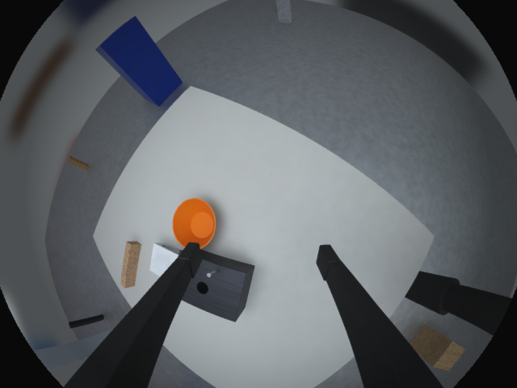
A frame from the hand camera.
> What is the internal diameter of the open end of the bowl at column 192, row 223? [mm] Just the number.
84
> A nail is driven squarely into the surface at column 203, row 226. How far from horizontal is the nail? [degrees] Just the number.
90
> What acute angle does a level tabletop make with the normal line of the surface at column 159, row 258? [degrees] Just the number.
90
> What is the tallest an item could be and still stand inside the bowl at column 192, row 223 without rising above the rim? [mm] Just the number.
33
